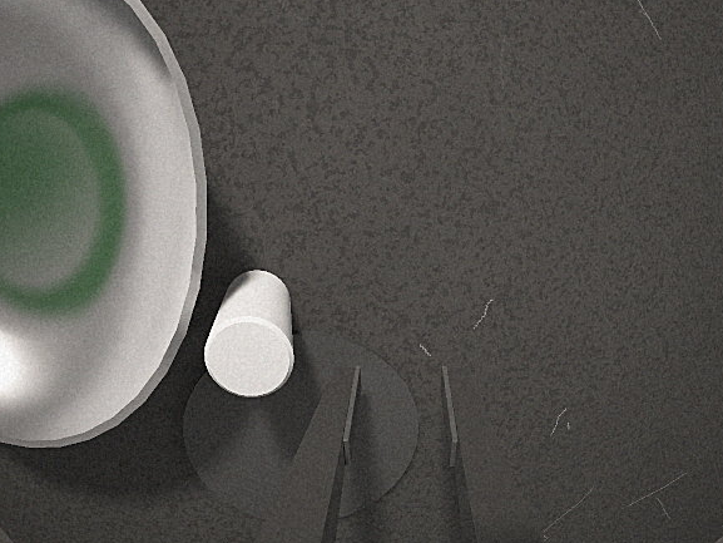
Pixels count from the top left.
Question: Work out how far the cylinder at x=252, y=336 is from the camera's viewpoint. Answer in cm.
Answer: Estimated at 11.1 centimetres.

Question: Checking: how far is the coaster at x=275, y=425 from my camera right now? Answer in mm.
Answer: 169 millimetres.

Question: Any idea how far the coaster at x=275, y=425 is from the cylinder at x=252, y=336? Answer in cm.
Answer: approx 7.5 centimetres

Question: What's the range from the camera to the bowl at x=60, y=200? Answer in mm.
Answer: 133 millimetres.

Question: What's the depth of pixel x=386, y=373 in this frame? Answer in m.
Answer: I'd say 0.172 metres.

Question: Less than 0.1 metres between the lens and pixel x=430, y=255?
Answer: no

